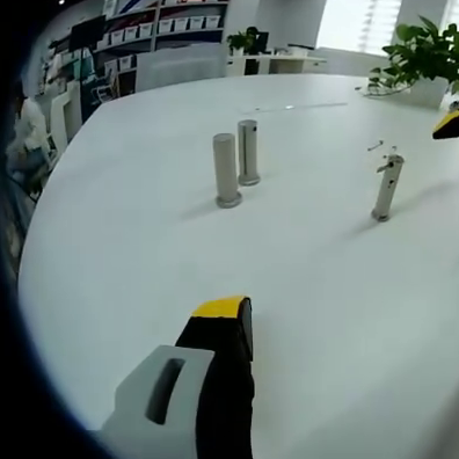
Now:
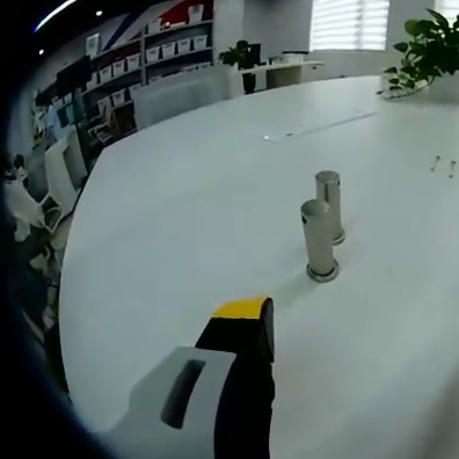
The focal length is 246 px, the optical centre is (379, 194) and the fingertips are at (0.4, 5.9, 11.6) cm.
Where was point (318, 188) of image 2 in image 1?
[240, 132]
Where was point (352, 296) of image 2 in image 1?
[242, 223]
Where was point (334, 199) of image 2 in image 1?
[250, 144]
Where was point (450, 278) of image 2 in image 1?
[334, 229]
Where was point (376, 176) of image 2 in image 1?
[313, 148]
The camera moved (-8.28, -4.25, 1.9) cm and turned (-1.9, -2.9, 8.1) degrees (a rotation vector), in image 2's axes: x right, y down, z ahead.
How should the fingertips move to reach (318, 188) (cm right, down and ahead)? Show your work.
Match in image 1: (240, 132)
Lens distortion: too large to triangulate
Estimated depth ≈ 18.8 cm
Right of the camera = (x - centre x) × depth / focal length = (318 - 379) × 18.8 / 246 = -4.7 cm
Down from the camera = (y - centre y) × depth / focal length = (188 - 194) × 18.8 / 246 = -0.5 cm
From the fingertips = (right, down, depth) - fingertips = (-4.7, -0.5, 18.8) - (0.4, 5.9, 11.6) = (-5.1, -6.4, 7.2) cm
Would closing now pinch that exact spot? no
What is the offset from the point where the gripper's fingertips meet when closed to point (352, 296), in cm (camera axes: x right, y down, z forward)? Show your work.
Match in image 1: (242, 223)
Lens distortion: too large to triangulate
Estimated depth ≈ 17.0 cm
Right of the camera ≈ -1.9 cm
Down from the camera ≈ 7.5 cm
From the fingertips = (right, down, depth) - fingertips = (-1.9, 7.5, 17.0) - (0.4, 5.9, 11.6) = (-2.3, 1.6, 5.4) cm
Would closing now pinch that exact spot? no
